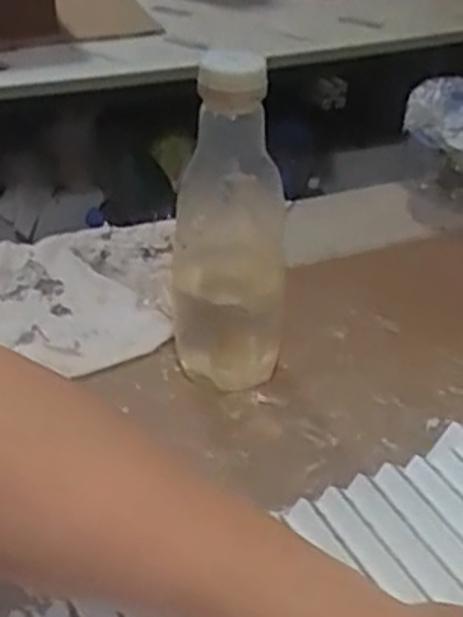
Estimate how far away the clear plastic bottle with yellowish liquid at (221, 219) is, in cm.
57.9
